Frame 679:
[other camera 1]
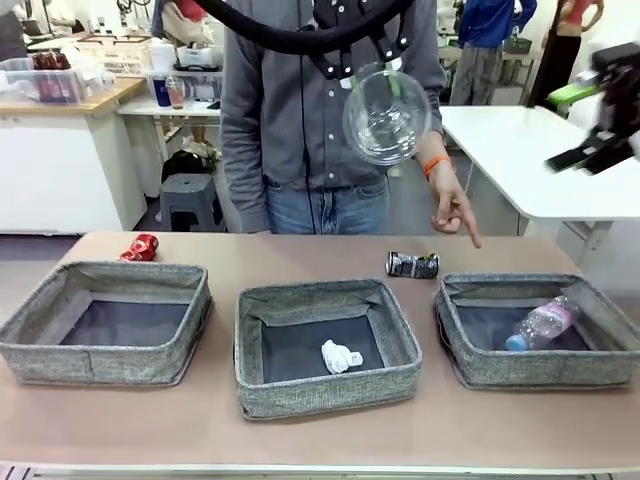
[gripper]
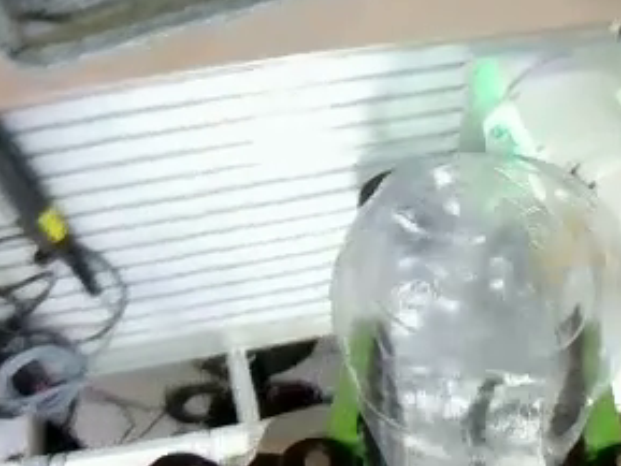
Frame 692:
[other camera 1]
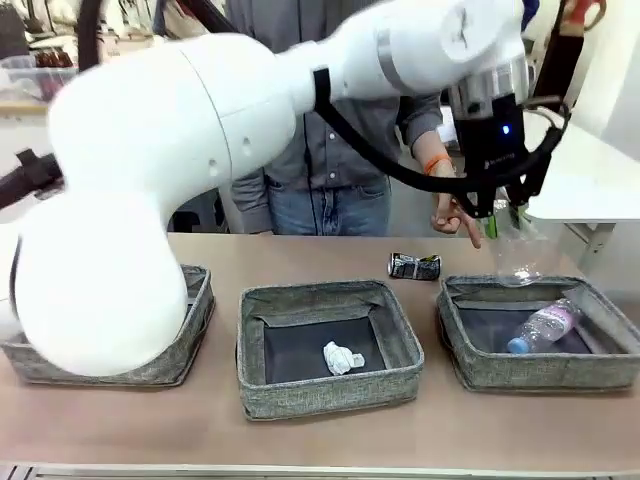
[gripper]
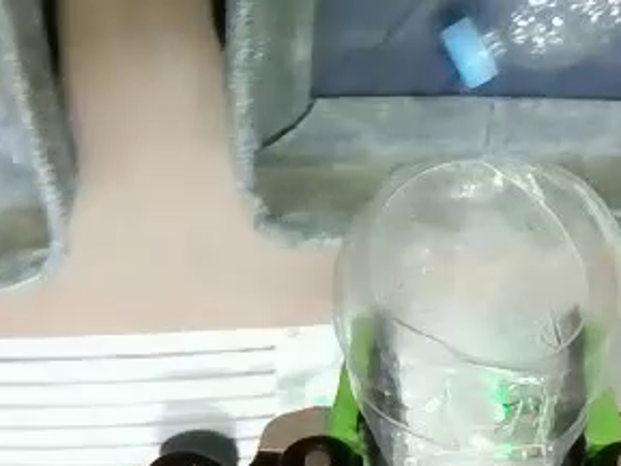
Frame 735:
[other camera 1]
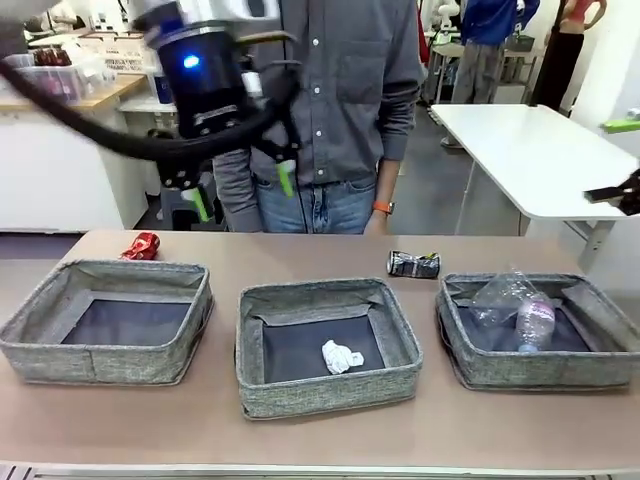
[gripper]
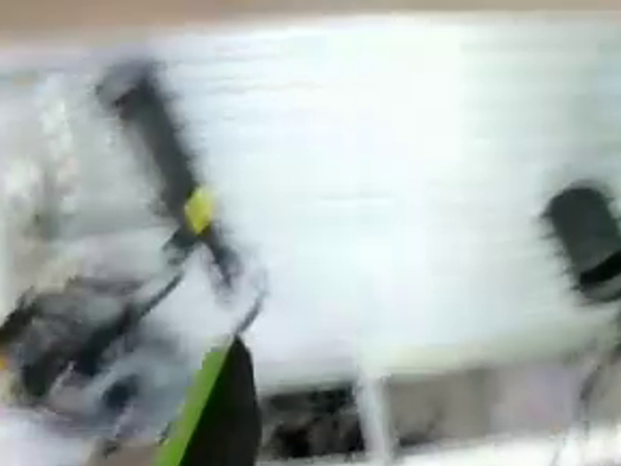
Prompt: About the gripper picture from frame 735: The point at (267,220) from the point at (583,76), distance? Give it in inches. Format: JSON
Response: {"value_in": 12.1}

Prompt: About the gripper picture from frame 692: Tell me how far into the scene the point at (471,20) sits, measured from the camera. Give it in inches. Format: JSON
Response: {"value_in": 13.4}

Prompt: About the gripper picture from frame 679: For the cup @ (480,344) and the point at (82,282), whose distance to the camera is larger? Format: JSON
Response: {"value": "point at (82,282)"}

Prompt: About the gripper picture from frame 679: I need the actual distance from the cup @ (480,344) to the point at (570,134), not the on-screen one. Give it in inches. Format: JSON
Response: {"value_in": 23.4}

